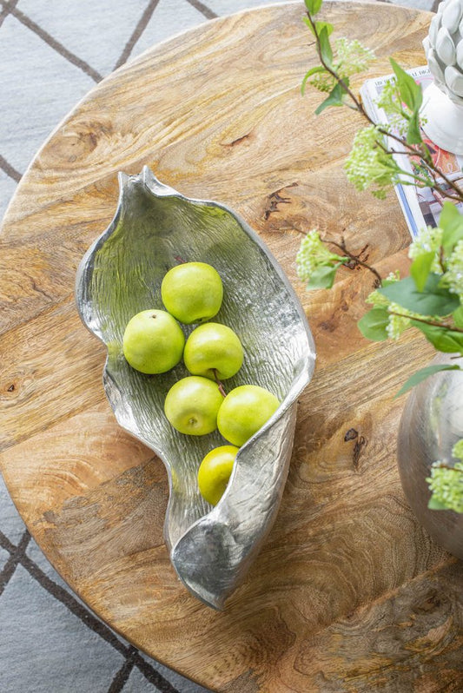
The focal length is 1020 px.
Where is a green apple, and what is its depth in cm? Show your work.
Pixel: (153, 341)
Edges: (153, 309), (153, 372)
Size in pixels = 372 - 309 = 63 px
Physical size ≈ 7.9 cm
Distance = focal length · physical size / size in pixels = 1020 · 7.9 / 63 = 127.9 cm
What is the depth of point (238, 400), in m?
1.229
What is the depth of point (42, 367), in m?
1.360
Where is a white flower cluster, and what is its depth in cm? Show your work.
Pixel: (370, 162)
Edges: (362, 128), (380, 199)
Size in pixels = √((380 - 362)² + (199 - 128)²) = 73 px
Physical size ≈ 6.3 cm
Distance = focal length · physical size / size in pixels = 1020 · 6.3 / 73 = 88.0 cm
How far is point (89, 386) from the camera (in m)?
1.357
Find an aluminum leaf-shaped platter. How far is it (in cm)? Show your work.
Pixel: (264, 366)
Edges: (146, 168), (222, 605)
Size in pixels = √((222 - 146)² + (605 - 168)²) = 444 px
Physical size ≈ 56.9 cm
Distance = focal length · physical size / size in pixels = 1020 · 56.9 / 444 = 130.7 cm
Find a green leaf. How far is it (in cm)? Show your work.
Pixel: (422, 298)
Edges: (378, 289), (459, 303)
Size in pixels = √((459 - 378)² + (303 - 289)²) = 82 px
Physical size ≈ 6.5 cm
Distance = focal length · physical size / size in pixels = 1020 · 6.5 / 82 = 80.9 cm
